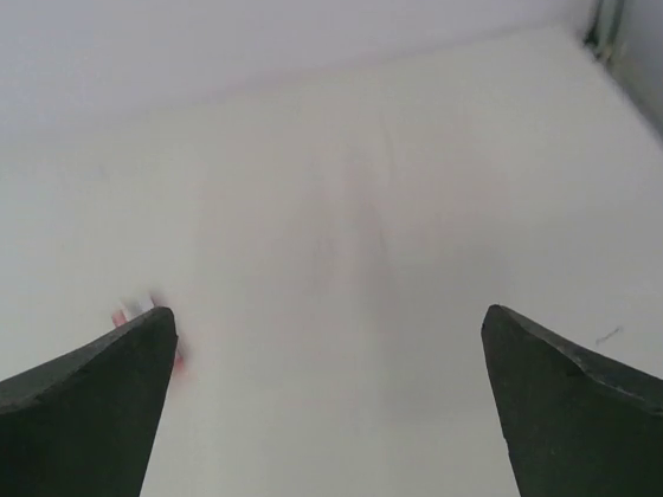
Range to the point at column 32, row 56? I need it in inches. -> approx. 20.9 inches
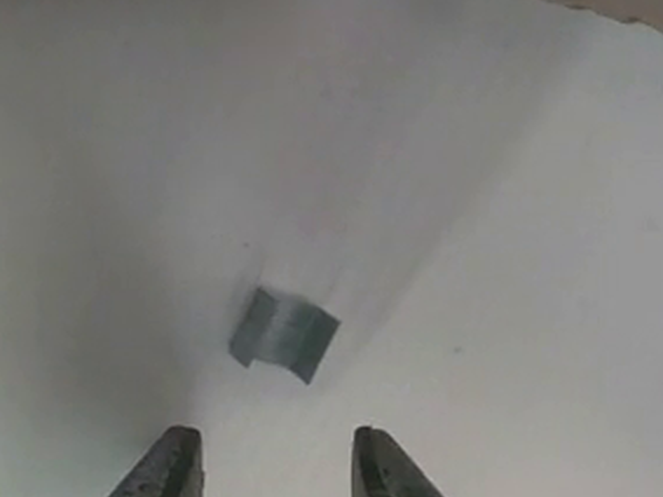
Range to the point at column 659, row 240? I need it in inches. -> approx. 7.8 inches
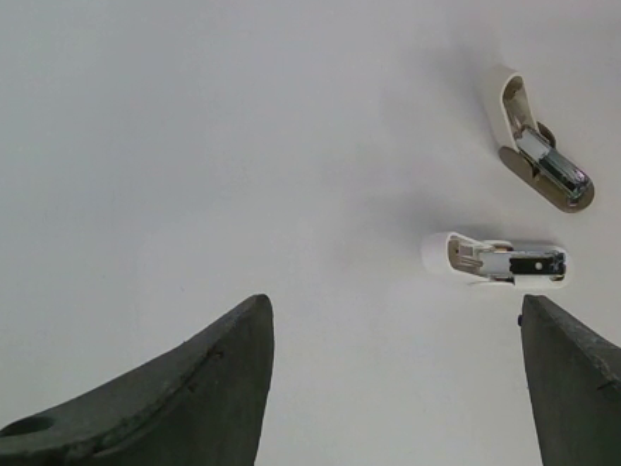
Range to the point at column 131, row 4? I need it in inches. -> approx. 17.0 inches
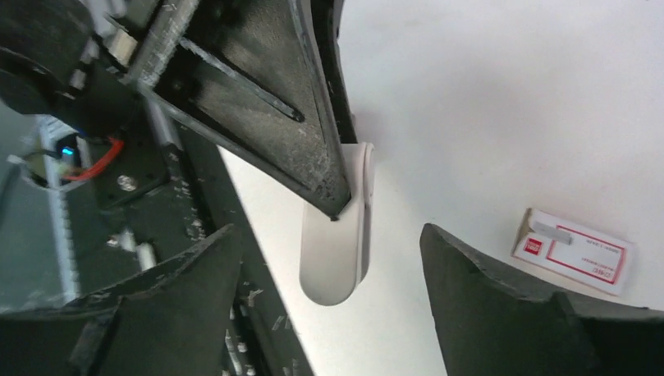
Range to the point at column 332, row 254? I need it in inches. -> approx. 5.2 inches
